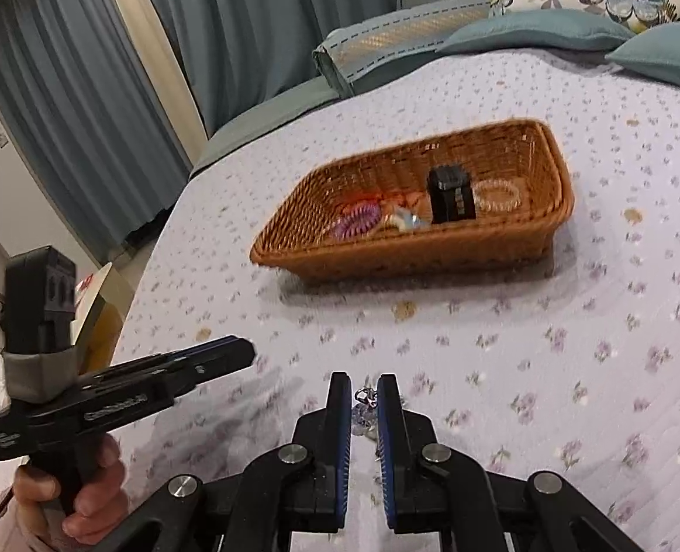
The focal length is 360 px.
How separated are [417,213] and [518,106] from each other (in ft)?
1.25

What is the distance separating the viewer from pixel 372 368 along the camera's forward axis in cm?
24.9

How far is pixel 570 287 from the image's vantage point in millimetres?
221

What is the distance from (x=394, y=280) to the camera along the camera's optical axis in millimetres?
312

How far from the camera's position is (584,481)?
0.408ft

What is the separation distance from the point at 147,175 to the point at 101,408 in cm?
239.8

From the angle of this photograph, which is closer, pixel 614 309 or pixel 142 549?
pixel 142 549

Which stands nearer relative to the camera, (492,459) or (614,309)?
(492,459)

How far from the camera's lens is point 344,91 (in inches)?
47.73

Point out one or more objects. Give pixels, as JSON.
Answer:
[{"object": "clear bracelet", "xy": [497, 194]}]

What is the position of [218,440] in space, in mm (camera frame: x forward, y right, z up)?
(247, -96, -125)

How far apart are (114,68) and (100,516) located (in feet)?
8.19

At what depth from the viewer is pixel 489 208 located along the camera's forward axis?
31.0cm

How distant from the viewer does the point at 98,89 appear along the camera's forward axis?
1698 millimetres

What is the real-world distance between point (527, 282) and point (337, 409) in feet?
0.68

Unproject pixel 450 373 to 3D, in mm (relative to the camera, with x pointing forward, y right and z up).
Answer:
(219, 71, -63)

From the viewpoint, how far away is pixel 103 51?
5.197 feet

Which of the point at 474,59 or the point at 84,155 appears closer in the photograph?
the point at 474,59
